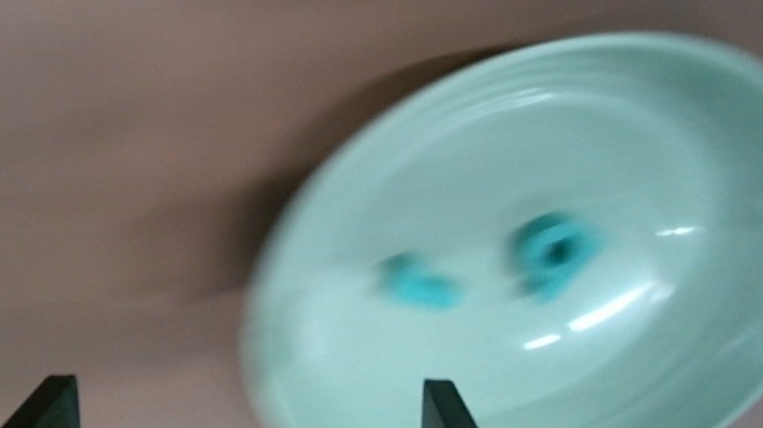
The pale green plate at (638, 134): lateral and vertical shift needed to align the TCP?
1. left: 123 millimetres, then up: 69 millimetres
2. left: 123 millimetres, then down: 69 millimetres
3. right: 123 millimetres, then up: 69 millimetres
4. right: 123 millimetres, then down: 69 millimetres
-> 3.
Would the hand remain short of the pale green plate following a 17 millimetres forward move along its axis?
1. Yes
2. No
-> 1.
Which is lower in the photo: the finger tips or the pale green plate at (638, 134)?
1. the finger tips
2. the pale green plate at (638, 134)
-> 1.
